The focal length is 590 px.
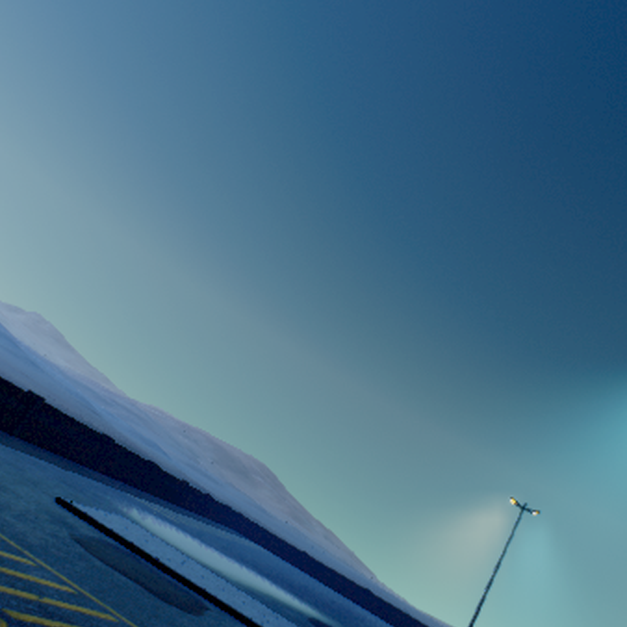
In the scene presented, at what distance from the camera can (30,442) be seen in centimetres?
2068

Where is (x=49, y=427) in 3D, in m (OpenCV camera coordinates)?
(-9.49, 4.24, 21.28)

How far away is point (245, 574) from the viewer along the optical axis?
19240 millimetres

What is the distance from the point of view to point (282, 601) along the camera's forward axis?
17446 millimetres

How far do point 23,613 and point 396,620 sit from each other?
49478 mm

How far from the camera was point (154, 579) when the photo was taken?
9.63 metres

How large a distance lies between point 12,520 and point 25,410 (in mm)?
12875

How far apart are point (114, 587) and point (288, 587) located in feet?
60.8

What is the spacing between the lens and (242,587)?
1531 cm

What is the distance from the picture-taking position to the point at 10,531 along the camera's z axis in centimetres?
741

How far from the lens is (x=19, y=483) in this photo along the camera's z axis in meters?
11.3

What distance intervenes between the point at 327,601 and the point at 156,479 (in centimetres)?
1120

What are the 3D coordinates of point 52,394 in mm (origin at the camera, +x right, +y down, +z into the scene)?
(-20001, 6508, 45722)

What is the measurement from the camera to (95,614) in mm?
6030

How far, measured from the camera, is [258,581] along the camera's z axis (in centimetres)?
1931

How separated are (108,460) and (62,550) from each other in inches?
762

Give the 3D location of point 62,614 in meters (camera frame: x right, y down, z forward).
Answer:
(-2.39, 2.90, 5.47)
